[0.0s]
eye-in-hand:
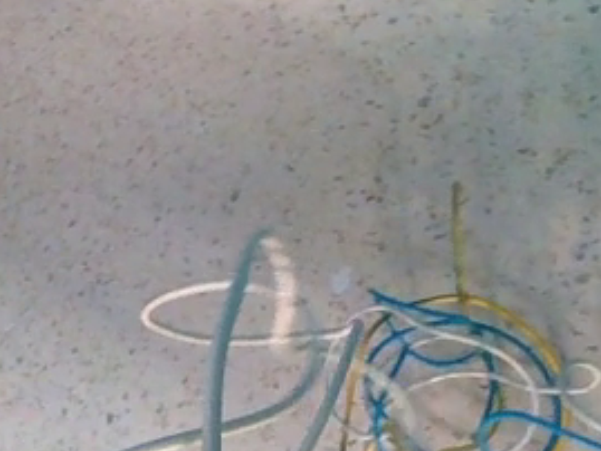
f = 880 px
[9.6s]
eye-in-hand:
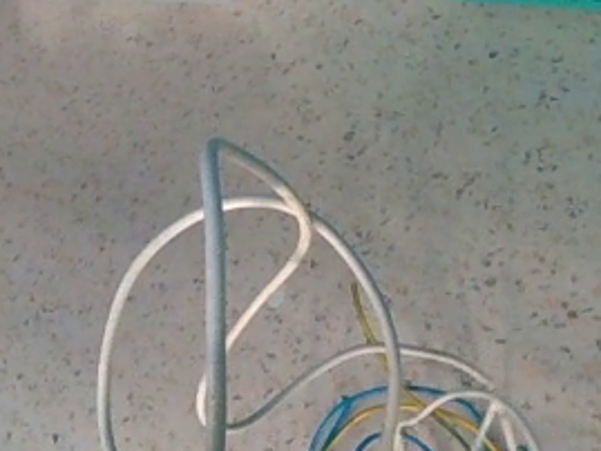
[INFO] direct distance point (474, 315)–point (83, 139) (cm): 21.9
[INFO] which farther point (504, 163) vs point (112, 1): point (112, 1)
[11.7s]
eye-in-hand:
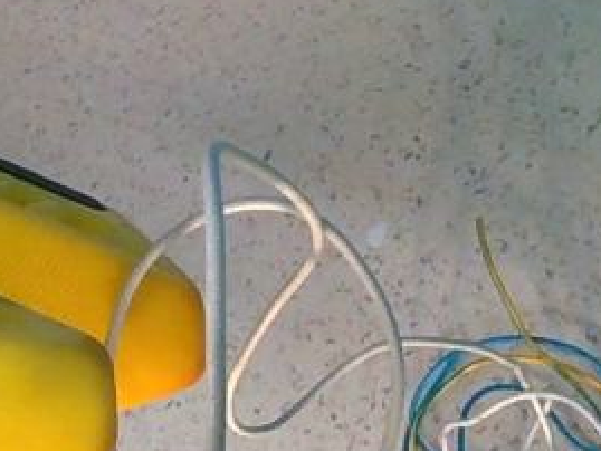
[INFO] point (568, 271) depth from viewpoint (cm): 28.3
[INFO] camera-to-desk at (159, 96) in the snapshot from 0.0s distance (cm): 39.4
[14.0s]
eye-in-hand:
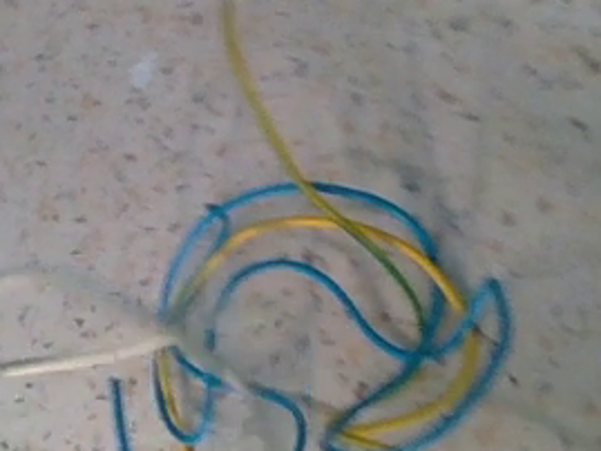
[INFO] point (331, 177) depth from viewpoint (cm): 18.8
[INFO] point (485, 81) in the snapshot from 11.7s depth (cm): 32.0
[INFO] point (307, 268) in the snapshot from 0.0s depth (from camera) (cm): 32.5
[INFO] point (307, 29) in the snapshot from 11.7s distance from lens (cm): 37.0
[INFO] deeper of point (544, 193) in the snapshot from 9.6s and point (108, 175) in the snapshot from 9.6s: point (108, 175) in the snapshot from 9.6s
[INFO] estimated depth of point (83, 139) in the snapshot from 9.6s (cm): 42.7
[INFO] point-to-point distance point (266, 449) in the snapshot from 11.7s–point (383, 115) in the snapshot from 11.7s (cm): 13.1
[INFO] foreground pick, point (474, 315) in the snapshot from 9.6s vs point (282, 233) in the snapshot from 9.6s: point (474, 315) in the snapshot from 9.6s
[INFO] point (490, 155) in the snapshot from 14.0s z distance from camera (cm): 17.4
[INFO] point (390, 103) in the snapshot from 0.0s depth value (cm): 32.6
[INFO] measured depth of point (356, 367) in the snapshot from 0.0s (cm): 30.4
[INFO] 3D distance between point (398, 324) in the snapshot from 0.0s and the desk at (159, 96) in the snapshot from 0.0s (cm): 16.3
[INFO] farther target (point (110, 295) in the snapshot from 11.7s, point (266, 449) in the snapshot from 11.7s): point (266, 449) in the snapshot from 11.7s
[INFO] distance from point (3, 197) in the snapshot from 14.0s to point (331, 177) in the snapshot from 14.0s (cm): 10.1
